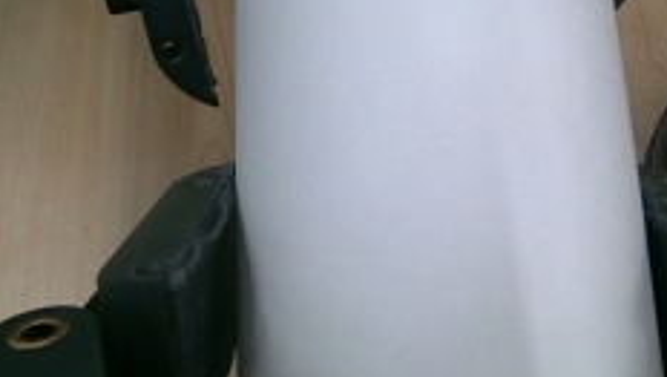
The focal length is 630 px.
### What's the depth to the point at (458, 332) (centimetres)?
About 7.0 centimetres.

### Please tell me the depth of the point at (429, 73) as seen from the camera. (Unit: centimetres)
Approximately 7.6 centimetres.

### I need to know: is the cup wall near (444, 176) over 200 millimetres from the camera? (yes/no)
No

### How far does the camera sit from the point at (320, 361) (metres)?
Looks like 0.074 metres.

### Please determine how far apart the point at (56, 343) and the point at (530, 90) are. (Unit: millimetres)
roughly 61 millimetres

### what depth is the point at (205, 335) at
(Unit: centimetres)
The depth is 7.7 centimetres.

